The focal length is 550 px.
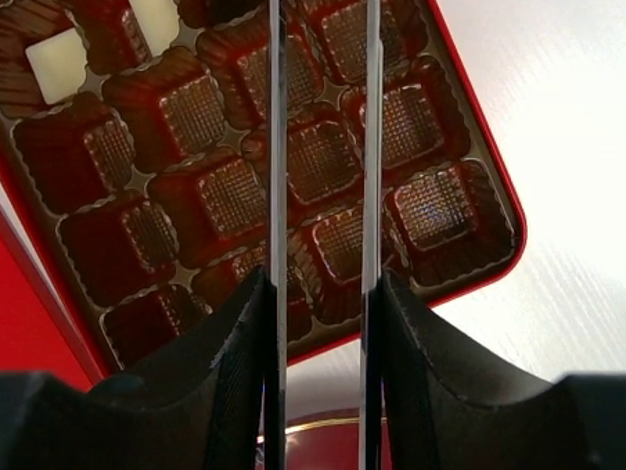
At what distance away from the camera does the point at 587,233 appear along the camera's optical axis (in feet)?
0.828

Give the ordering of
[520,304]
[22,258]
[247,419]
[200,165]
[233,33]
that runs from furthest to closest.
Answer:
[22,258] → [520,304] → [200,165] → [233,33] → [247,419]

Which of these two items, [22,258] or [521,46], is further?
[22,258]

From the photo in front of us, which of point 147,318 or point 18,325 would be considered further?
point 18,325

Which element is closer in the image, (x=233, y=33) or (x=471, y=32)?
(x=233, y=33)

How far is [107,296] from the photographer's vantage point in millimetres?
236

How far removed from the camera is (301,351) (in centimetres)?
22.1

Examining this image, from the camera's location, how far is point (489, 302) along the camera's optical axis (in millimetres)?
264

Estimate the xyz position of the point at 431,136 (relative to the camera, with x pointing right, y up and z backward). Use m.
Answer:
(0.055, 0.046, -0.249)

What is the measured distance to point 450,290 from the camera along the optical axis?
0.210 metres

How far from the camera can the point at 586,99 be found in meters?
0.242

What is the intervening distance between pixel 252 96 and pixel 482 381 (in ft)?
0.647

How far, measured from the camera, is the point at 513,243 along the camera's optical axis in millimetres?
204

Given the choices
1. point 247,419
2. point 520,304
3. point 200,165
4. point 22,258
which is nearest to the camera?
point 247,419

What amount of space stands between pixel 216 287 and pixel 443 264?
99 mm

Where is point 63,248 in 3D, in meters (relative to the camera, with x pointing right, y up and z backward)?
(-0.105, -0.006, -0.231)

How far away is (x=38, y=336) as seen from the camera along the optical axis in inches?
11.51

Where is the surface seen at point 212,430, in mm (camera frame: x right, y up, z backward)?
(-13, -25, -70)

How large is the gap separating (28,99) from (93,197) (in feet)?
0.166

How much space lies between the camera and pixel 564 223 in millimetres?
253

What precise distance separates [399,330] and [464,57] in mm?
184

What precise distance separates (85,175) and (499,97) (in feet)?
0.648

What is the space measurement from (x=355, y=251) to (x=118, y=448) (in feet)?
0.716
